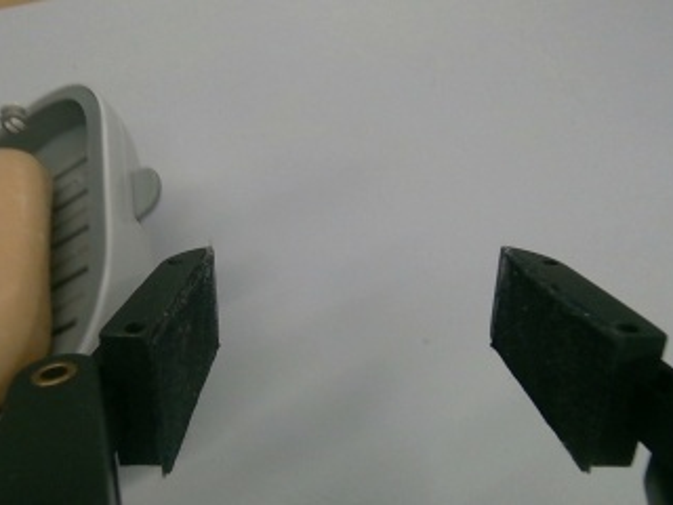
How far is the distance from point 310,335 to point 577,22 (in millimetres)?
296

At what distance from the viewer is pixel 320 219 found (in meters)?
0.205

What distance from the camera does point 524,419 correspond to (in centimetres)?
16.1

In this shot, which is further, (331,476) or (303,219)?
(303,219)

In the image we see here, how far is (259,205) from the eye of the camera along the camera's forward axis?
20.7cm

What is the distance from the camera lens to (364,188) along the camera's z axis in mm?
218

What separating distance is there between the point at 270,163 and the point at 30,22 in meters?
0.206

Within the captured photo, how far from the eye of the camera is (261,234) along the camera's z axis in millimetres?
198

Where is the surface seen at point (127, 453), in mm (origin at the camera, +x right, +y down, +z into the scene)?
(-32, 31, 68)

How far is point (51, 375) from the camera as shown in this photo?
2.54 inches

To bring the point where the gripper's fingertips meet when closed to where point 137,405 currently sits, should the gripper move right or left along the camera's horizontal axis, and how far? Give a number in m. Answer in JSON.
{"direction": "left", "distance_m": 0.032}

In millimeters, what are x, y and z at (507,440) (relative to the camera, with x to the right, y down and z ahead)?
(57, 63, 156)

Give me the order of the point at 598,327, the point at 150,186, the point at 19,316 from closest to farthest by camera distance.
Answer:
the point at 598,327 → the point at 19,316 → the point at 150,186

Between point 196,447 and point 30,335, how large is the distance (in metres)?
0.063

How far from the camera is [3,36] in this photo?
27.2 centimetres

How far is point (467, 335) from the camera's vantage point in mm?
178

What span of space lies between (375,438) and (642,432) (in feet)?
0.316

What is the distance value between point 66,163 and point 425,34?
23.5cm

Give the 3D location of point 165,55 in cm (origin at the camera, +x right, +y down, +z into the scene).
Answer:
(-10.4, -11.9, 27.0)

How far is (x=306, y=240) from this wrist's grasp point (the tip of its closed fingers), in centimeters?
8.6

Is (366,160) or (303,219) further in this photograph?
(366,160)

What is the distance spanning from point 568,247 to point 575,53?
16.1 centimetres

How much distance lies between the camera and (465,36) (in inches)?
11.82

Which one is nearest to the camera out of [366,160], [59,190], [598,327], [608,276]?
[598,327]

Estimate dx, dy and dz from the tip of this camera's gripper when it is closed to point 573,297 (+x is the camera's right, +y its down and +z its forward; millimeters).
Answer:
(37, 0, -36)

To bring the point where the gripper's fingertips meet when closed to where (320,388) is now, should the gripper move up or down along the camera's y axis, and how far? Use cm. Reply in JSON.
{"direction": "down", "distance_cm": 4.0}

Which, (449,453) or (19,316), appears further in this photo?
(449,453)
